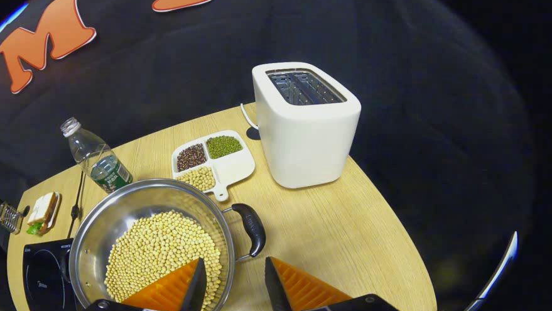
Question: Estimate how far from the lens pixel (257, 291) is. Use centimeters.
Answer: 20.1 centimeters

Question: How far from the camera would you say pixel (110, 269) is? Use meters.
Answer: 0.182 meters

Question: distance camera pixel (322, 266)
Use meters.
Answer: 0.227 meters

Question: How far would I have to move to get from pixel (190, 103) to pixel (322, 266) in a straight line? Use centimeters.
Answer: 55.7 centimeters

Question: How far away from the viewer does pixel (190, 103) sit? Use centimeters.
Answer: 53.3 centimeters

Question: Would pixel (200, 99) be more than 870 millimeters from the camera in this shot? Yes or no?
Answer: no

